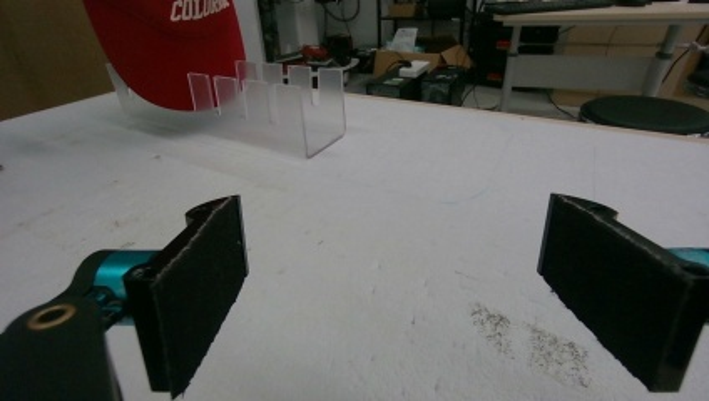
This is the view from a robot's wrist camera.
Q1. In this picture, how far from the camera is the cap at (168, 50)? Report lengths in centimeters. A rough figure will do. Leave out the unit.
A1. 35

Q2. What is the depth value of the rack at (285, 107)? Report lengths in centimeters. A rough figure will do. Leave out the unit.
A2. 31

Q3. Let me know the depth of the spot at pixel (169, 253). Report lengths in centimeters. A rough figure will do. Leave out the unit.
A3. 7

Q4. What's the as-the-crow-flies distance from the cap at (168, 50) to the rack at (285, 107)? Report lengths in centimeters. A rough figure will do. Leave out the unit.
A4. 14

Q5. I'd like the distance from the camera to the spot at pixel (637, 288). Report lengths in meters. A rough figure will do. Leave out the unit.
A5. 0.07

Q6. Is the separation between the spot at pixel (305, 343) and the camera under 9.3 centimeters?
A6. no

